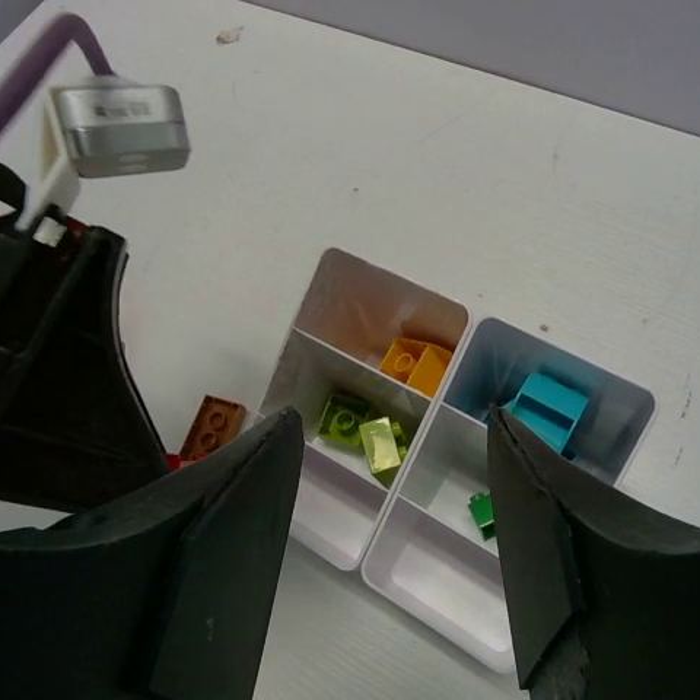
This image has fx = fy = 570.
Facing the lens head-on, would the teal lego @ (551, 406) be off to your left or right?
(A) right
(B) left
(B) left

If the teal lego @ (551, 406) slid straight away from the gripper, which way would it move across this image, left or right?
(A) right
(B) left
(A) right

